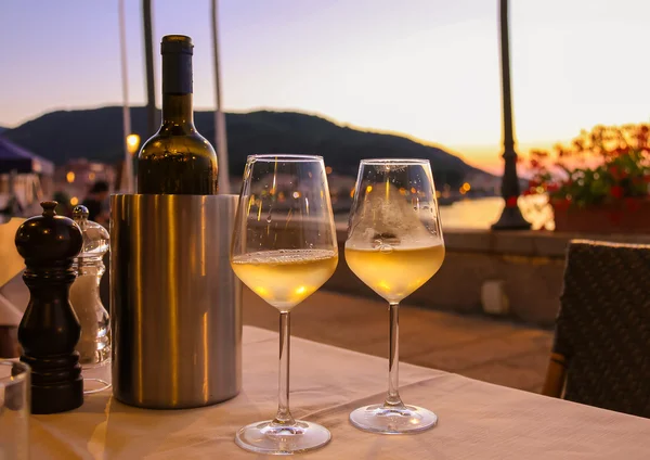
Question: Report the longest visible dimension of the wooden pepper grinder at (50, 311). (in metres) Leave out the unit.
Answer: 0.181

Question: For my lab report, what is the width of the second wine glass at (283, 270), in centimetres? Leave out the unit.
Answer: 8.1

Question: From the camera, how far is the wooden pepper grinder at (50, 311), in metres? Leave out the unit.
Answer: 0.875

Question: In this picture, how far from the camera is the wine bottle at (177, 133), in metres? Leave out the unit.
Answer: 0.899

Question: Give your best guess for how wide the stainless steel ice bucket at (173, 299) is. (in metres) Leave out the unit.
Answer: 0.112

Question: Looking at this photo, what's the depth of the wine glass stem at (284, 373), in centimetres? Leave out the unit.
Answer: 77.8

